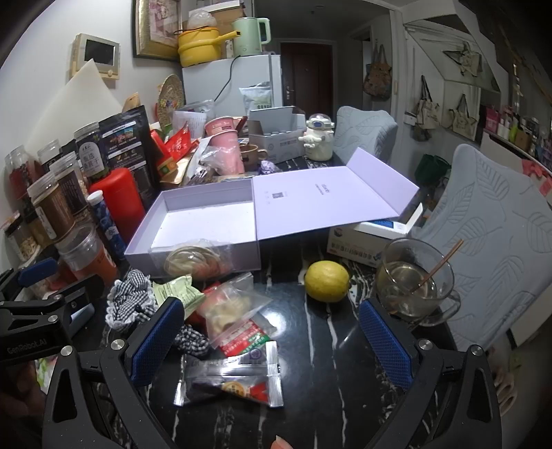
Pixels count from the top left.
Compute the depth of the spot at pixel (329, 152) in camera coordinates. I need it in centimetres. About 67.1 cm from the camera.
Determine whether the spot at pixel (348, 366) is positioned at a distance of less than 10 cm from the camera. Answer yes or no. No
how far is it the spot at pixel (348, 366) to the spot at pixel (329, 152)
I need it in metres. They're about 0.652 m apart.
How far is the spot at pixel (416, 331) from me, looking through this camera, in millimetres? That's 218 mm.
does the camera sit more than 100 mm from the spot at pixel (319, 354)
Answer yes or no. Yes
